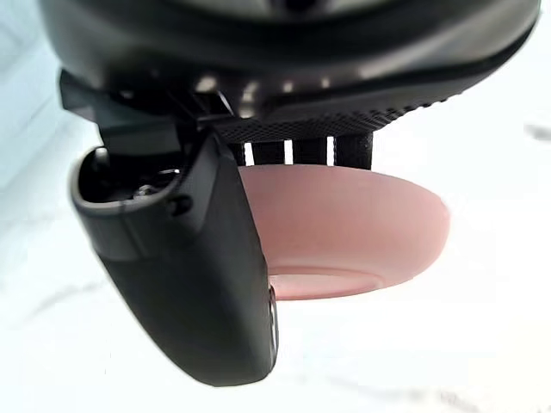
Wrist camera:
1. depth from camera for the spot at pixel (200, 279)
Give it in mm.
55
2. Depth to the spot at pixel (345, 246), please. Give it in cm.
9.4
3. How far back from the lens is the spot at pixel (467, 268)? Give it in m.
0.367
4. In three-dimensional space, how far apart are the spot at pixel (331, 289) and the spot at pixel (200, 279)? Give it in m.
0.117
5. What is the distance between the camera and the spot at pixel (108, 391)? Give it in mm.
414
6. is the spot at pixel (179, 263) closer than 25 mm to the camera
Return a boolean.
false
